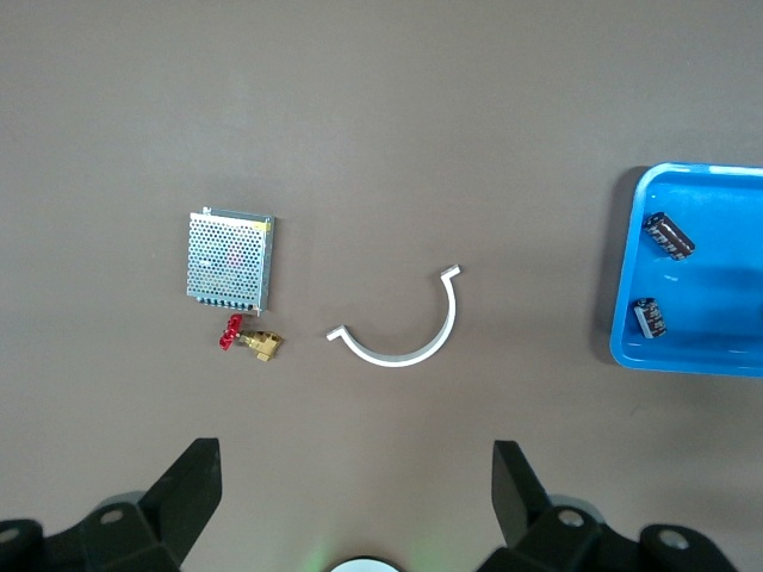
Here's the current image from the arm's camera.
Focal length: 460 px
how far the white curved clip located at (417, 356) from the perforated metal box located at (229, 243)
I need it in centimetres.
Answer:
28.7 cm
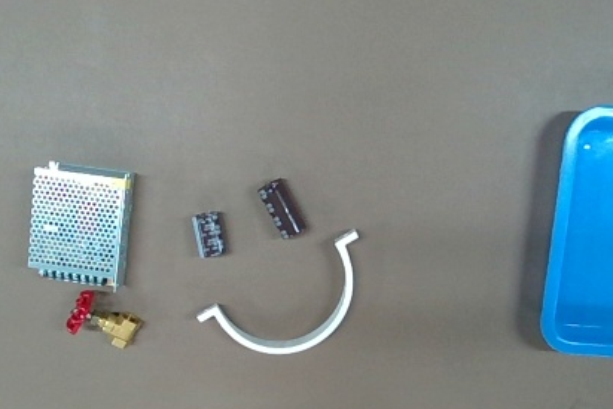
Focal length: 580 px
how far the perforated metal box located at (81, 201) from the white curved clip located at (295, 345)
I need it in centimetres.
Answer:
27.9 cm
